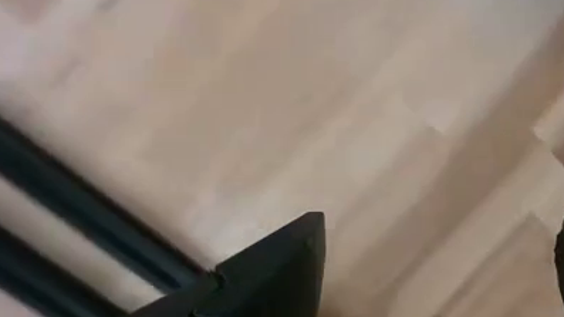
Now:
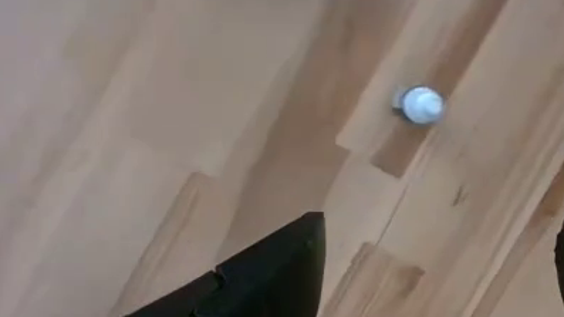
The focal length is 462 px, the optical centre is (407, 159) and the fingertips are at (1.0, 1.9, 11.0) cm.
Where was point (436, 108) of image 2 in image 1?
out of view
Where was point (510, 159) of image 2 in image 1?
out of view
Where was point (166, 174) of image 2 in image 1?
[409, 124]
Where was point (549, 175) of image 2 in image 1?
out of view
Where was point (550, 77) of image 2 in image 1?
out of view
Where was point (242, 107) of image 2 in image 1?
[476, 87]
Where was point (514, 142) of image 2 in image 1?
out of view
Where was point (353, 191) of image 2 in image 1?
[532, 171]
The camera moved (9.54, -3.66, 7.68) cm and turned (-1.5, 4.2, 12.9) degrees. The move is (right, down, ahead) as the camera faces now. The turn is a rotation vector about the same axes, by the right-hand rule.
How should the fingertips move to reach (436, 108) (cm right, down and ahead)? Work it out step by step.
Match in image 1: out of view, so can't triangulate
Estimated depth ~ 22.2 cm
Right of the camera = (x - centre x) * depth / focal length = (436 - 407) * 22.2 / 462 = 1.4 cm
Down from the camera = (y - centre y) * depth / focal length = (108 - 159) * 22.2 / 462 = -2.5 cm
From the fingertips = (right, down, depth) - fingertips = (1.4, -2.5, 22.2) - (1.0, 1.9, 11.0) = (0.4, -4.4, 11.2) cm
Between the fingers? no
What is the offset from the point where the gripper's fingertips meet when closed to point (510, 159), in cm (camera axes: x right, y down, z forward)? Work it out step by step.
Match in image 1: out of view, so can't triangulate
Estimated depth ~ 28.4 cm
Right of the camera = (x - centre x) * depth / focal length = (510 - 407) * 28.4 / 462 = 6.3 cm
Down from the camera = (y - centre y) * depth / focal length = (159 - 159) * 28.4 / 462 = 0.0 cm
From the fingertips = (right, down, depth) - fingertips = (6.3, 0.0, 28.4) - (1.0, 1.9, 11.0) = (5.3, -1.9, 17.4) cm
Between the fingers? no
